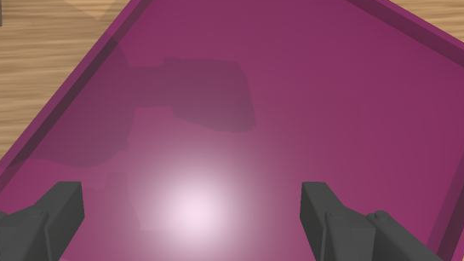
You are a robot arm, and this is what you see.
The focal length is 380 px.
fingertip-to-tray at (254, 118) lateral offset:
Right by 33 millimeters.
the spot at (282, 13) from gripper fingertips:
152 millimeters.
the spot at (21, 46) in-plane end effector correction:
Left by 112 millimeters and up by 51 millimeters.
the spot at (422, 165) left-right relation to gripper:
Right.
